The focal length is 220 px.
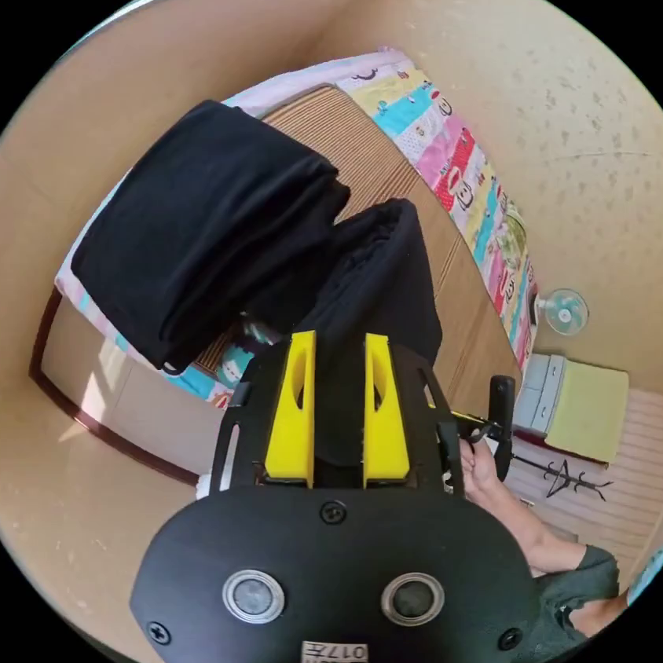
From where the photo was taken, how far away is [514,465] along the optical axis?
5.799 feet

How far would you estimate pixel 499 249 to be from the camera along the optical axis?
92.9cm

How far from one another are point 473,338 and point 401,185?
68.2cm

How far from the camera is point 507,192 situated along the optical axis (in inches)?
36.98

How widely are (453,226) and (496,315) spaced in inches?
21.84

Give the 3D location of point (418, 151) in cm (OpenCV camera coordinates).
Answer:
(29.5, -64.1, 58.8)

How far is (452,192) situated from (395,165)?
0.315 metres

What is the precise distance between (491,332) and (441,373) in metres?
0.445

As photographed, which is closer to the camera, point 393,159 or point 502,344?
point 393,159

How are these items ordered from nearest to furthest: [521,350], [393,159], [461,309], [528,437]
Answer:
[393,159], [461,309], [521,350], [528,437]

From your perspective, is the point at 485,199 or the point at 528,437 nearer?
the point at 485,199

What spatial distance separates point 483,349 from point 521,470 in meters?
2.308

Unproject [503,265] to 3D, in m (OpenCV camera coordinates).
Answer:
(0.934, -0.371, 0.955)

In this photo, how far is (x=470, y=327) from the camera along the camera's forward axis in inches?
32.37

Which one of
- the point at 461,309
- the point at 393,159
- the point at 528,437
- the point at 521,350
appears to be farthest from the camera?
the point at 528,437

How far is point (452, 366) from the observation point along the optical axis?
781 millimetres

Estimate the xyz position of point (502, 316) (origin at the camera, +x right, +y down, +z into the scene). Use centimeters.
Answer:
(92.4, -9.2, 97.6)

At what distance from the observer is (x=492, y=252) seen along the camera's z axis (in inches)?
34.79

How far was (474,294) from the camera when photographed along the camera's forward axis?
814mm

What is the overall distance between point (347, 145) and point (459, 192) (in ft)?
1.797

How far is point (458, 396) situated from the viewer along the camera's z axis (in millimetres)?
823

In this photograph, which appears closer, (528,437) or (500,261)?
(500,261)

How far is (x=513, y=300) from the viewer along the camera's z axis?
105.3cm
